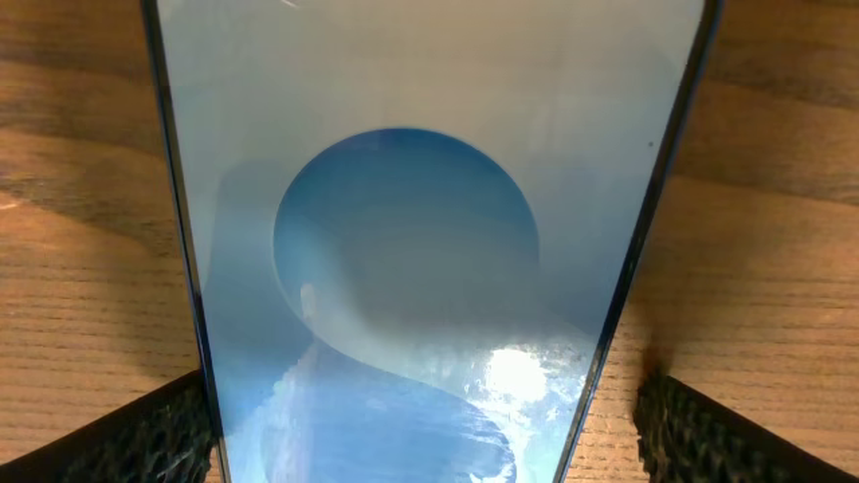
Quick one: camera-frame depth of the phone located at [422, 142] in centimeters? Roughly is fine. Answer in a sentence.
The phone located at [422, 142] appears at a camera distance of 7 centimetres.

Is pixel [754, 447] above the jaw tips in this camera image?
No.

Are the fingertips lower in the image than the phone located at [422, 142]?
Yes.

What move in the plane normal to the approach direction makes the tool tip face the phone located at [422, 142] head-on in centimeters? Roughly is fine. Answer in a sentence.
The horizontal and vertical correction to target the phone located at [422, 142] is 0 centimetres left and 6 centimetres up.

